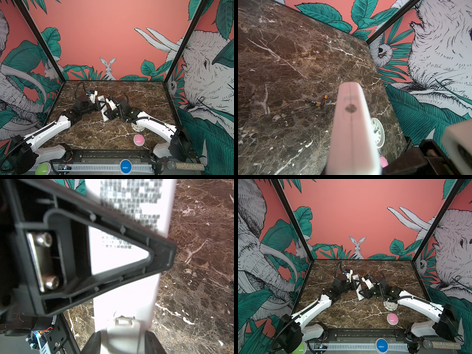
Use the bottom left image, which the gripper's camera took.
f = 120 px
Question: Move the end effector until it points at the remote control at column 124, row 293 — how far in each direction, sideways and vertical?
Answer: right: 0.3 cm and up: 3.7 cm

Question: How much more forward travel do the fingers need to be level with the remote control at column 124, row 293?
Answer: roughly 0.6 cm

